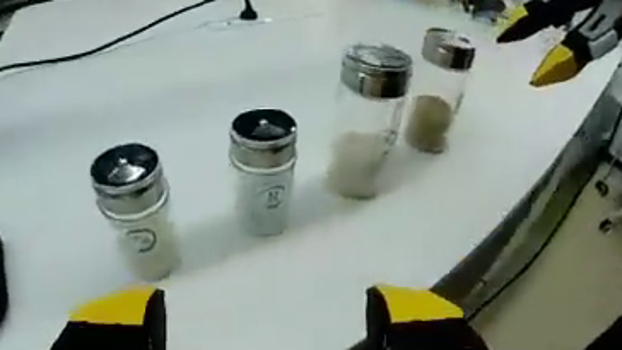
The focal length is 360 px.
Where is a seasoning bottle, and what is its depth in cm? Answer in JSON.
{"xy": [373, 84], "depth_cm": 24.3}
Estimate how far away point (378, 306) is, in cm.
9.5
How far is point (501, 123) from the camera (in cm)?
42.0
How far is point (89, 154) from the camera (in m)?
0.337
